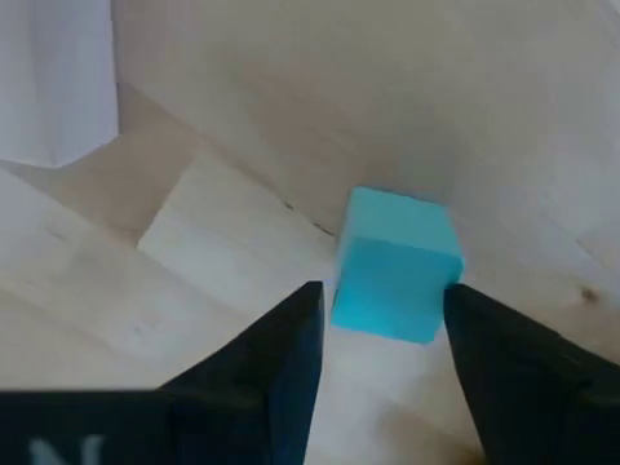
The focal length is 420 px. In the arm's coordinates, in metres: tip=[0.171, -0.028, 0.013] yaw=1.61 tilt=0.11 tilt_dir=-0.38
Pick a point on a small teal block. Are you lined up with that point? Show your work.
Small teal block: pixel (393, 265)
Where the gripper would land: (391, 301)
Offset right in the picture ≈ -0.001 m
Offset up in the picture ≈ 0.011 m
Picture right, in the arm's axes = (cos(yaw), sin(yaw)) = (cos(1.61), sin(1.61)) = (-0.039, 0.999)
Picture up, in the arm's axes = (-sin(yaw), cos(yaw)) = (-0.999, -0.039)
Move = offset right · picture right + offset up · picture up = -0.001 · (-0.039, 0.999) + 0.011 · (-0.999, -0.039) = (-0.011, -0.001) m
New position = tip + move = (0.171, -0.028) + (-0.011, -0.001) = (0.160, -0.029) m
Distance to move = √((-0.011)² + (-0.001)²) = 0.011 m
Lined up (within 0.02 m)? 0.011 < 0.02, so yes
